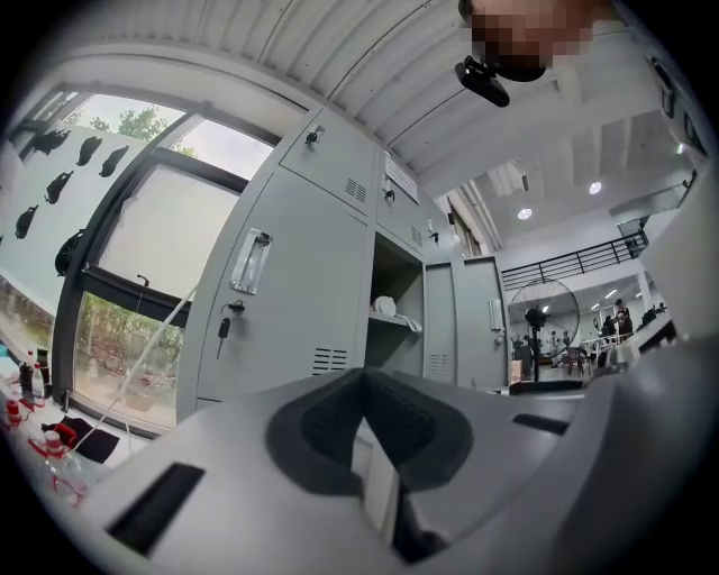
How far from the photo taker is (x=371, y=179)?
503mm

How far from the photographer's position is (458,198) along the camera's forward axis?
13.113 ft

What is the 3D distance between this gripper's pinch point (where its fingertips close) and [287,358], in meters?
0.191

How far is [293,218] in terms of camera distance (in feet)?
0.987

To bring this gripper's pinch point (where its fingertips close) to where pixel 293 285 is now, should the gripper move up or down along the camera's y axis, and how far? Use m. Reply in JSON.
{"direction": "up", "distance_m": 0.053}

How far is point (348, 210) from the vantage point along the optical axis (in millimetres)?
402

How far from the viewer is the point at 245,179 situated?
2.882 feet

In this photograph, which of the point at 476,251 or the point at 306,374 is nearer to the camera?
the point at 306,374

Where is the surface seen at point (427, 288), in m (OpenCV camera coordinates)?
(0.233, 0.010, 0.566)

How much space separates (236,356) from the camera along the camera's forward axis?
7.71 inches

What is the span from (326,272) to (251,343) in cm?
18.1

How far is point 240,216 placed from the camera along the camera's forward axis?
0.237 m

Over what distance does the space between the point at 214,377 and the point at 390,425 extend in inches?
9.37

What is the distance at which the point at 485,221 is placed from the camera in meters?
4.789

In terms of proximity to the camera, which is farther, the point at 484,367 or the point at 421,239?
the point at 421,239

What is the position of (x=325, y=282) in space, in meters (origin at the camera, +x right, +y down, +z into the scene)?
(-0.067, -0.005, 0.318)

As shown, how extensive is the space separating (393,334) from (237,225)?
1.890 ft

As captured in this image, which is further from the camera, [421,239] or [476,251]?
[476,251]

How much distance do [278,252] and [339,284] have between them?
13.3 centimetres

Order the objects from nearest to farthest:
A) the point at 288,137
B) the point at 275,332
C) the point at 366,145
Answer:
the point at 275,332 → the point at 288,137 → the point at 366,145

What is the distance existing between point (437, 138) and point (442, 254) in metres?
1.444

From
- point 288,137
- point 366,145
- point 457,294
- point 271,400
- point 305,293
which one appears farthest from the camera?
point 366,145

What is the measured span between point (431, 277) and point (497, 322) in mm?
255

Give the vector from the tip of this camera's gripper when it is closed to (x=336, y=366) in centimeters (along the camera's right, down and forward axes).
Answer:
(-5.2, 9.7, 18.3)

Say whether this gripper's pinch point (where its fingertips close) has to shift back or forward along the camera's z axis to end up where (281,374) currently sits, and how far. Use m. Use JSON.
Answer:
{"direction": "forward", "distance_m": 0.120}

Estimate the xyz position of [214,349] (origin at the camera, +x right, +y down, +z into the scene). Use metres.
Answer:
(-0.198, 0.088, 0.179)

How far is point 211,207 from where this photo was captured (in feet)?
2.459
